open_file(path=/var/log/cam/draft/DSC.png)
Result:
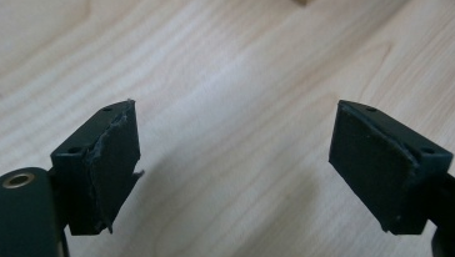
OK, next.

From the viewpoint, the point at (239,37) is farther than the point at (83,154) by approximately 8 cm.
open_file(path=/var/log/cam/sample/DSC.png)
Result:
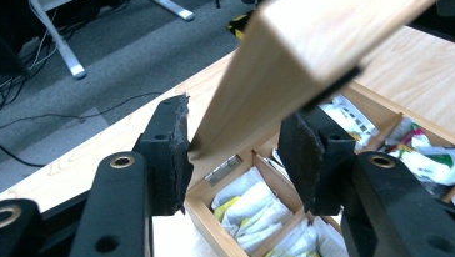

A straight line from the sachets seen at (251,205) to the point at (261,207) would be 1 cm long.
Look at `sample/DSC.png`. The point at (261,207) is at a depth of 26 cm.
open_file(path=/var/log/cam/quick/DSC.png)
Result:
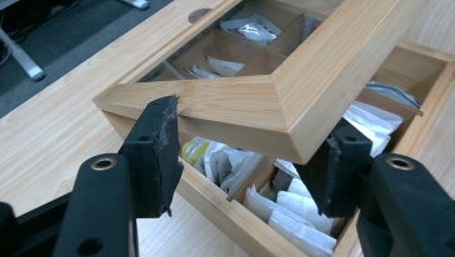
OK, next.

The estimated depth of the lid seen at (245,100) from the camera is 10 cm.
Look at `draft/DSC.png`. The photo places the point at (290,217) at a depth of 11 cm.
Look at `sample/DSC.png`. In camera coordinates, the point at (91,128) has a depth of 128 cm.
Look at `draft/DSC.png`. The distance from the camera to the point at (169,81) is 13 cm.
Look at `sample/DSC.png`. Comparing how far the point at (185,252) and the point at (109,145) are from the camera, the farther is the point at (109,145).
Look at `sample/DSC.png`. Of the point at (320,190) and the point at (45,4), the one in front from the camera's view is the point at (320,190).
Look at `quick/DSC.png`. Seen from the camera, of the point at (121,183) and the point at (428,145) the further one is the point at (428,145).
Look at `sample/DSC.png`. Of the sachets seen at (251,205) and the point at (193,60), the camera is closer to the sachets seen at (251,205).
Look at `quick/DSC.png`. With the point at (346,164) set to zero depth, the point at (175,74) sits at 20 cm.
